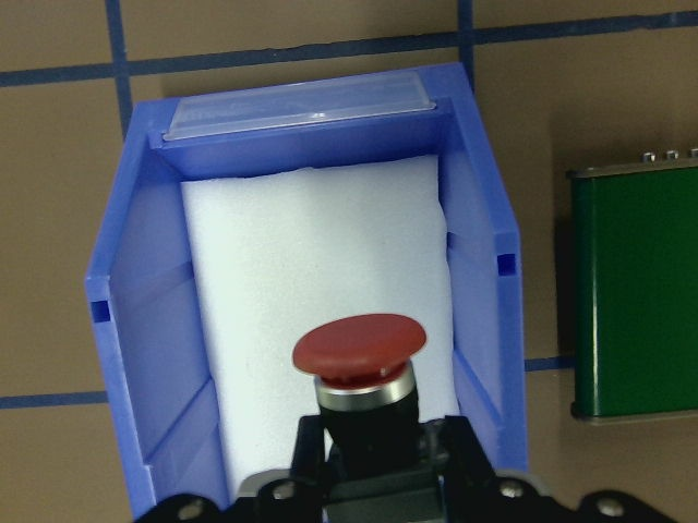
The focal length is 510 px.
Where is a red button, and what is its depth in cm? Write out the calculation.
Position in the image: (354, 351)
Edges: (293, 360), (425, 341)
Size in pixels = sqrt((425 - 293)^2 + (360 - 341)^2) = 133 px
Actual size: about 4.0 cm
Distance = focal length * actual size / size in pixels = 510 * 4.0 / 133 = 15.3 cm
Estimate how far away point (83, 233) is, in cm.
37.0
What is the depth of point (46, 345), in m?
0.39
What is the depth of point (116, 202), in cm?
26.4
